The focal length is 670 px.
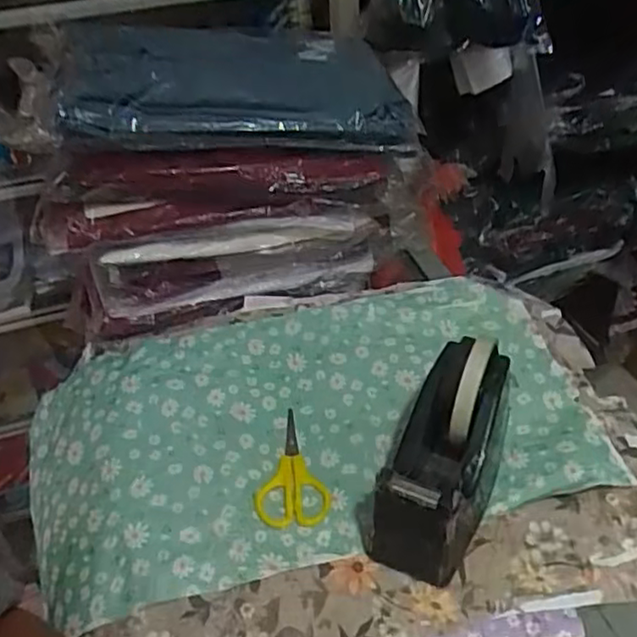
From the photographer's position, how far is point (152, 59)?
596 mm

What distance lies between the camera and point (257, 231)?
61.7cm

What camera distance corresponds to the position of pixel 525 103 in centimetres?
108.3

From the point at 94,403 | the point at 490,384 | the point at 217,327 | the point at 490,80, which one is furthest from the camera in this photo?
the point at 490,80

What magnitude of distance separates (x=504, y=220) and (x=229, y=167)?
0.84 meters

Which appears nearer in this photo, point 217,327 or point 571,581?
point 571,581

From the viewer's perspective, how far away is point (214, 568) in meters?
0.45

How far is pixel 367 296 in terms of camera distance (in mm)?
637

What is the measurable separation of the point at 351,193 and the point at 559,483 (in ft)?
1.01

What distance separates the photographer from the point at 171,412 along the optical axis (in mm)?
551

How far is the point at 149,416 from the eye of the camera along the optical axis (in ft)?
1.80

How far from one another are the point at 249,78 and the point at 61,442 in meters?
0.36

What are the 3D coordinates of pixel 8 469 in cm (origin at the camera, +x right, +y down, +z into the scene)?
(-60.5, 29.5, 130.9)

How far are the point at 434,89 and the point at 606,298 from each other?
78.1cm

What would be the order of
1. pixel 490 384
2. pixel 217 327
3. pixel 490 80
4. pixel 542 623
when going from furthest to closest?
pixel 490 80
pixel 217 327
pixel 490 384
pixel 542 623

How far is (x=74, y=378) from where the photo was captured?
0.60 m

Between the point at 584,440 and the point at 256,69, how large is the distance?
42.5cm

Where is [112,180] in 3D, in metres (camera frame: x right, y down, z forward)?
(-0.182, -0.121, 0.592)

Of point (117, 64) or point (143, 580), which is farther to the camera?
point (117, 64)

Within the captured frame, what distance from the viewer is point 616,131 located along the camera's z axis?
1.21m

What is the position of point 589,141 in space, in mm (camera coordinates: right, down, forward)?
(483, -316, 1194)

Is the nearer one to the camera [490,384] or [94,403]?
[490,384]

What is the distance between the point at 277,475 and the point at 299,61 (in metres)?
0.37
